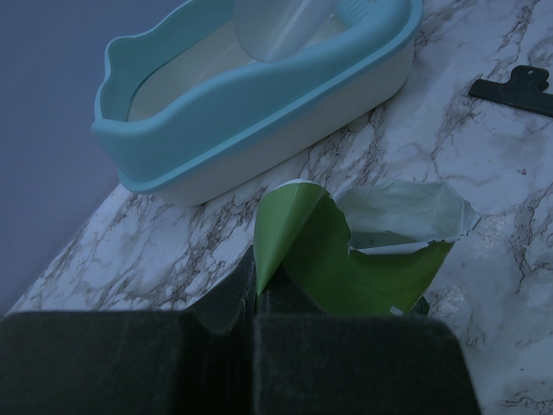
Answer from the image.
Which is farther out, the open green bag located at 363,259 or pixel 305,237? The open green bag located at 363,259
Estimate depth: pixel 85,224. ~25.9 in
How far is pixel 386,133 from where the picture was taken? ~17.3 in
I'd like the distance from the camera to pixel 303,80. ~15.4 in
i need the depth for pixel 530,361 ~10.5 in
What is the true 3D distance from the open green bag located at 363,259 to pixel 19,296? ~28.8 in
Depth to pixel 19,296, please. ~25.2 in
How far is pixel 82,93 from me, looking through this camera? ~22.8 in
